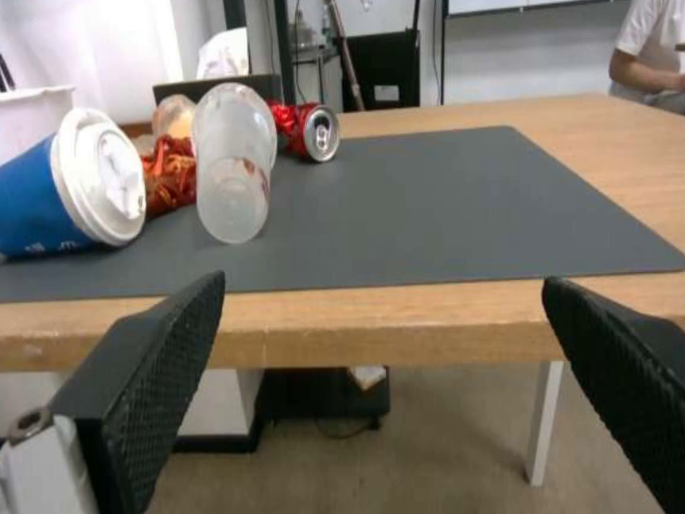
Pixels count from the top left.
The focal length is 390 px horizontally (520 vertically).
1. Which is farther away in this picture, the surface at column 360, row 305 or the surface at column 583, row 184?
The surface at column 583, row 184.
2. Which is farther away in this picture, the surface at column 278, row 375 or the surface at column 342, row 163?
The surface at column 278, row 375.
3. Which is farther away in this picture, the surface at column 26, row 325 or the surface at column 375, row 453?
The surface at column 375, row 453.
4. What distance is the surface at column 430, row 394 from the camera at (centimeters)?
127.6 centimeters.
